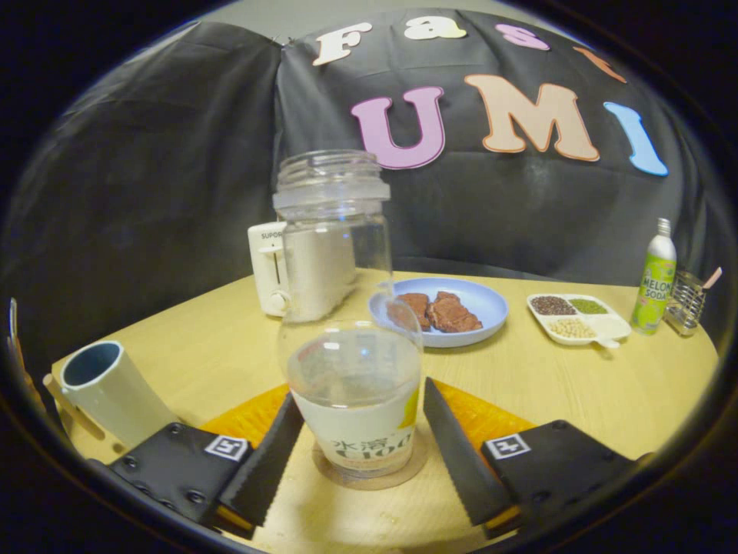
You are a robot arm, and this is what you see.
Input: the point at (x=396, y=236) vs the point at (x=362, y=348), which is further away
Answer in a sentence.
Output: From the camera's viewpoint, the farther of the point at (x=396, y=236) and the point at (x=362, y=348) is the point at (x=396, y=236).
Input: what is distance of the point at (x=167, y=229) to the camera
Answer in a sentence.
Output: In this image, the depth of the point at (x=167, y=229) is roughly 67.0 cm.
Input: Measure how far the point at (x=477, y=197) and the point at (x=396, y=236) are from each other. Answer in a sentence.
Output: The direct distance between the point at (x=477, y=197) and the point at (x=396, y=236) works out to 30.0 cm.
Input: How far from the camera would you say the point at (x=287, y=393) is? Answer in a sentence.
Output: The image puts the point at (x=287, y=393) at a depth of 11.9 cm.
Input: Guess how far the point at (x=228, y=238) is from the lens. Answer in a sentence.
Output: The z-distance from the camera to the point at (x=228, y=238) is 92.3 cm.
Input: Find the distance between the point at (x=167, y=229) and the point at (x=228, y=238). Answer in a sentence.
Output: Between the point at (x=167, y=229) and the point at (x=228, y=238), the distance is 28.9 cm.
